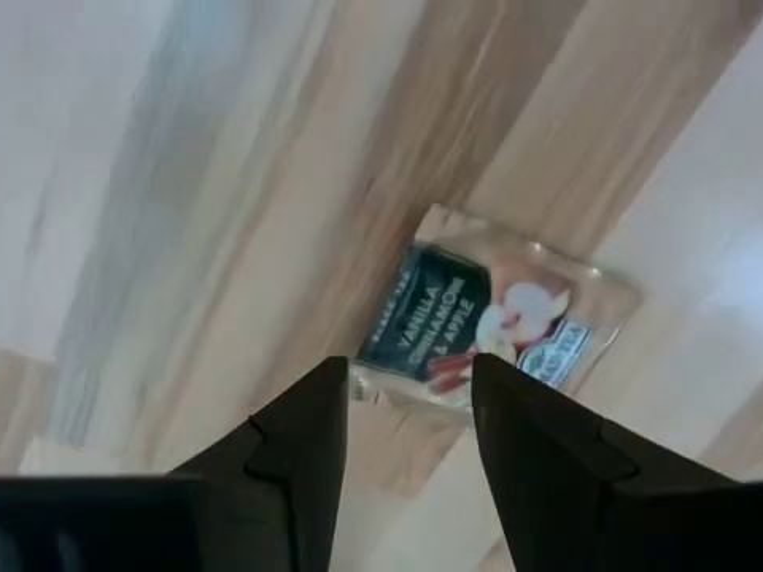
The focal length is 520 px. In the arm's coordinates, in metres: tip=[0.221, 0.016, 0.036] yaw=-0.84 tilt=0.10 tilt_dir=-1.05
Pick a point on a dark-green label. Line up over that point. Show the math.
Dark-green label: pixel (436, 312)
Spot straight below the gripper: (386, 301)
Gap right in the picture ≈ 0.015 m
Gap up in the picture ≈ -0.004 m
Picture right, in the arm's axes = (cos(yaw), sin(yaw)) = (cos(-0.84), sin(-0.84)) = (0.667, -0.745)
Picture up, in the arm's axes = (-sin(yaw), cos(yaw)) = (0.745, 0.667)
Move = gap right · picture right + gap up · picture up = 0.015 · (0.667, -0.745) + (-0.004) · (0.745, 0.667) = (0.007, -0.014) m
Goal = tip + move = (0.221, 0.016) + (0.007, -0.014) = (0.228, 0.002) m
Distance to move = √(0.007² + (-0.014)²) = 0.016 m
Lined up already (within 0.02 m)? 0.016 < 0.02, so yes
